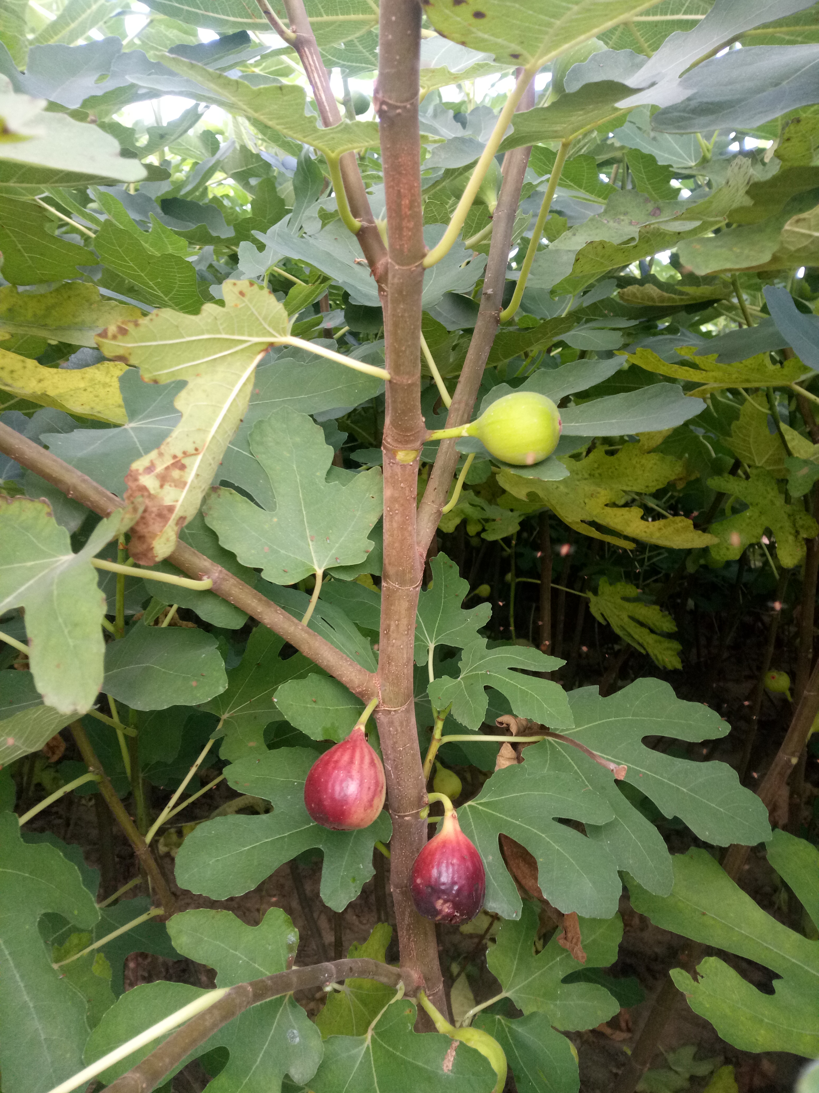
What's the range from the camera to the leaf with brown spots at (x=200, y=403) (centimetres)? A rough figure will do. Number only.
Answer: 37
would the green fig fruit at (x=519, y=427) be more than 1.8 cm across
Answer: Yes
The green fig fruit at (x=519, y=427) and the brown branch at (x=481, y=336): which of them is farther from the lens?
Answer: brown branch
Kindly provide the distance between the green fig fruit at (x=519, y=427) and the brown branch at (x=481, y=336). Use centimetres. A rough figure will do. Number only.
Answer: 14
